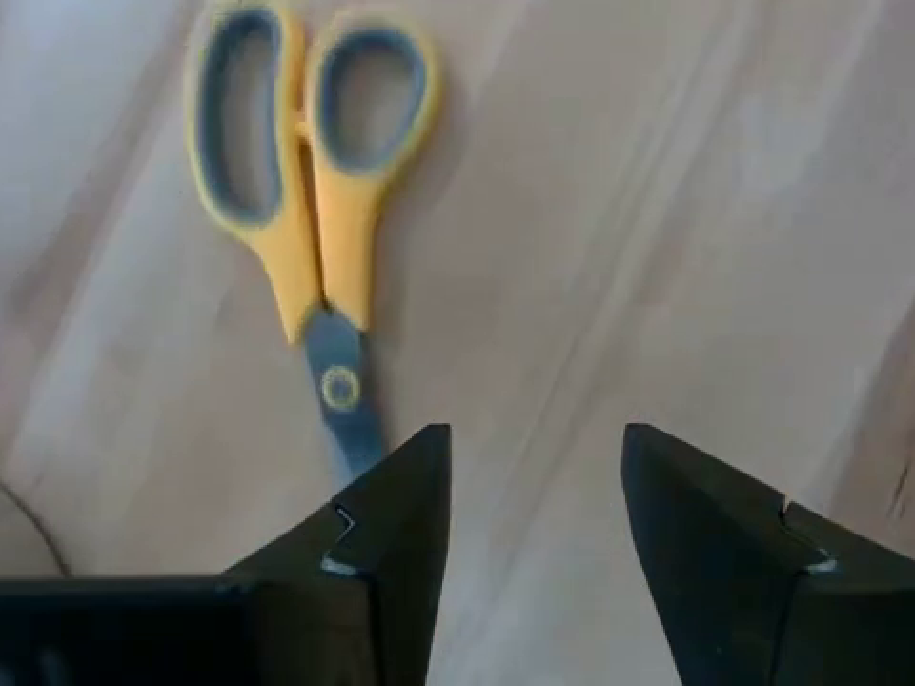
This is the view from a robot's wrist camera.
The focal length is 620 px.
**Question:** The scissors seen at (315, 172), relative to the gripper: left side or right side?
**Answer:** left

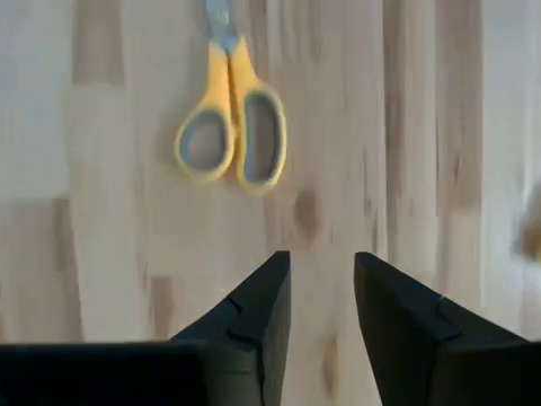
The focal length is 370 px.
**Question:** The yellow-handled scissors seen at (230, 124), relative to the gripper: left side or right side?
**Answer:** left

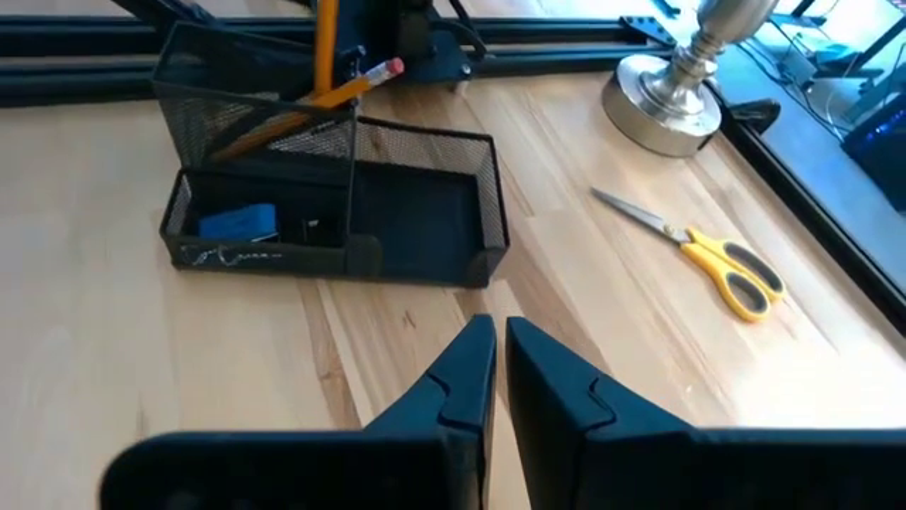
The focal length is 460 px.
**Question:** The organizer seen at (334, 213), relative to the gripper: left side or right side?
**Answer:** left

